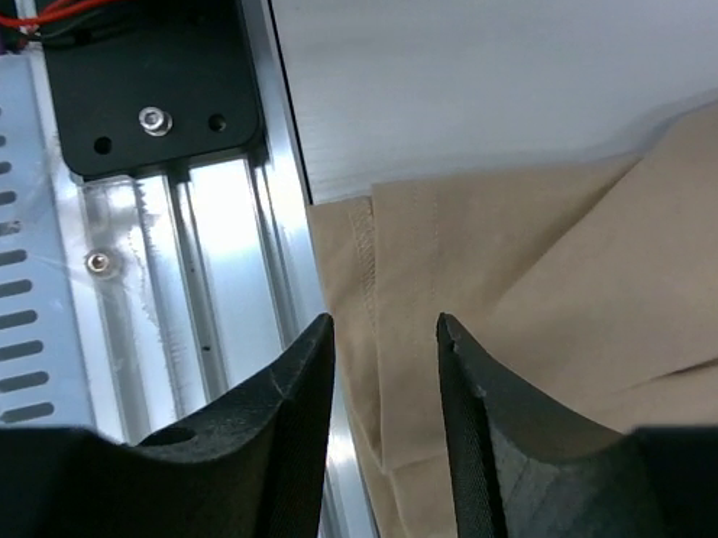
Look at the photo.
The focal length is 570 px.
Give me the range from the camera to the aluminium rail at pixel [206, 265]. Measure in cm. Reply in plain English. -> The aluminium rail at pixel [206, 265] appears at a camera distance of 20.9 cm.
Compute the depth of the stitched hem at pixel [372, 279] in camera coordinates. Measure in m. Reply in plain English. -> The stitched hem at pixel [372, 279] sits 0.198 m from the camera.
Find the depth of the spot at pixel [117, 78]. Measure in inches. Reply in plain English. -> The spot at pixel [117, 78] sits 8.0 in from the camera.
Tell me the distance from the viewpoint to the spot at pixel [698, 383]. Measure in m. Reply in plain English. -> The distance from the camera to the spot at pixel [698, 383] is 0.202 m.
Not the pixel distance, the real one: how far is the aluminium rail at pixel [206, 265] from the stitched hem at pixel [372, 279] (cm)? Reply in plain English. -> The real-world distance between the aluminium rail at pixel [206, 265] and the stitched hem at pixel [372, 279] is approximately 6.1 cm.
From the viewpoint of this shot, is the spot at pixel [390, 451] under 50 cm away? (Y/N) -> Y
